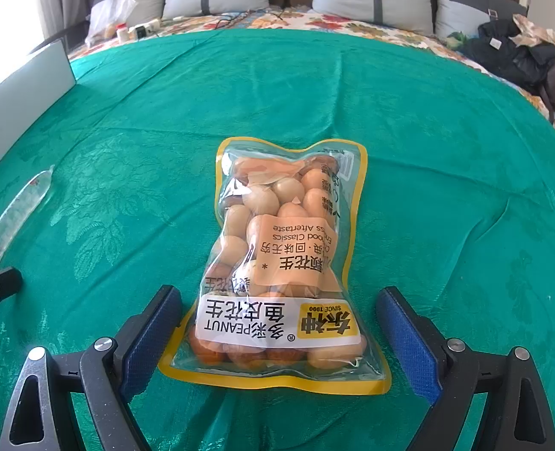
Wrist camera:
Between the surface at (459, 168) and the surface at (124, 334), what's closest to the camera?
the surface at (124, 334)
Find which of the surface at (153, 104) and the surface at (297, 382) lies farther from the camera.
the surface at (153, 104)
Camera distance of the surface at (158, 371)? Report lengths in centimetres. Don't use digits.
ten centimetres
Please tell me the depth of the surface at (153, 389) as seen from the camera. Report lengths in centimetres. Don't use digits.
nine centimetres
How far is the surface at (153, 389) located from the surface at (123, 343)? Report lengths in centimetres. Don't use digits.
four centimetres
Is the surface at (123, 343) more than 5 centimetres from where the picture was taken? Reply YES or NO.
YES
